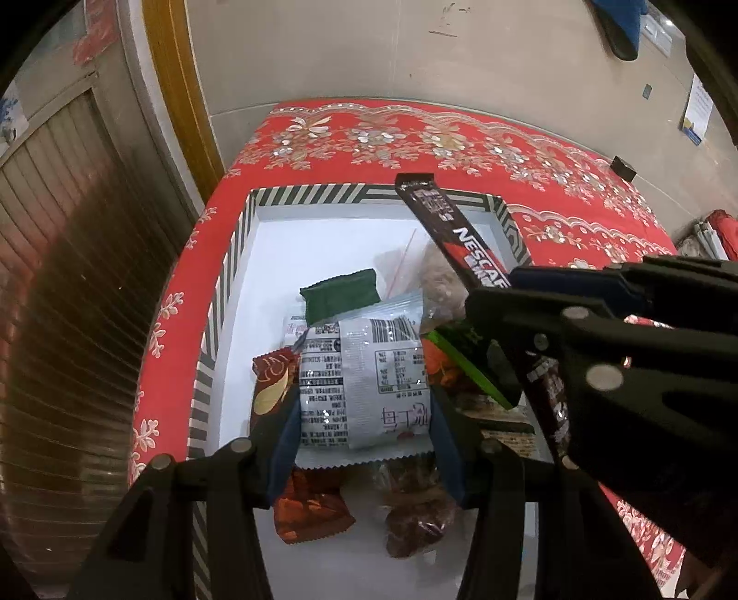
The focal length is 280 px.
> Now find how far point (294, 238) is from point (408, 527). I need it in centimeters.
22.1
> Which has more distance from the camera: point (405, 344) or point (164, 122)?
point (164, 122)
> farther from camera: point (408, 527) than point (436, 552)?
No.
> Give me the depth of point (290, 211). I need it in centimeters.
23.0
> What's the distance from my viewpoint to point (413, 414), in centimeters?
10.4
